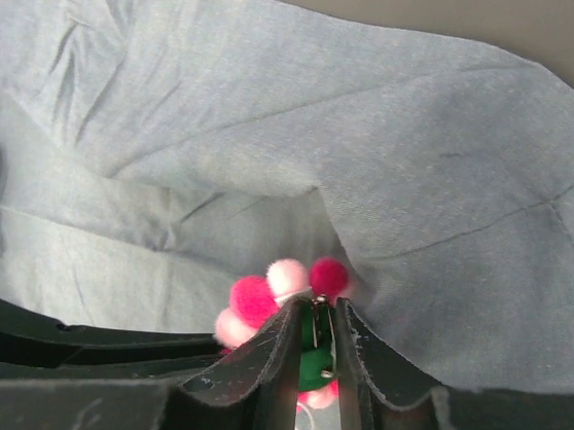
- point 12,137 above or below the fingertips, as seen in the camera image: above
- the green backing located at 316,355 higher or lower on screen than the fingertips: lower
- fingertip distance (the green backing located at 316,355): 1.8 centimeters
